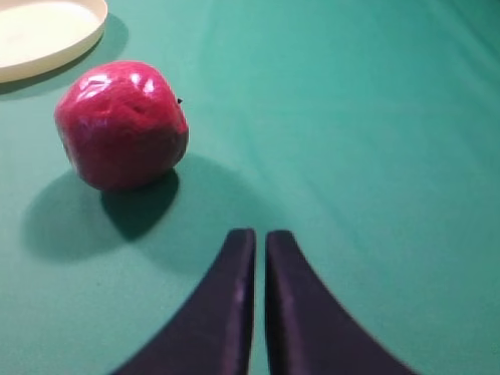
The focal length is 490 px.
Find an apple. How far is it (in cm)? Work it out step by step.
Location: (121, 126)
Edge pixels: (101, 65), (144, 185)
Size in pixels = sqrt((144 - 101)^2 + (185 - 65)^2) = 127 px
Actual size: about 7.6 cm
Distance = focal length * actual size / size in pixels = 490 * 7.6 / 127 = 29.3 cm
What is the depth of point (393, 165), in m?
0.332
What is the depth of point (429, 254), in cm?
27.6
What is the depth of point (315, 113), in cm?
37.9
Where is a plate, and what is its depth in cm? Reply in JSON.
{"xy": [12, 33], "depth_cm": 47.5}
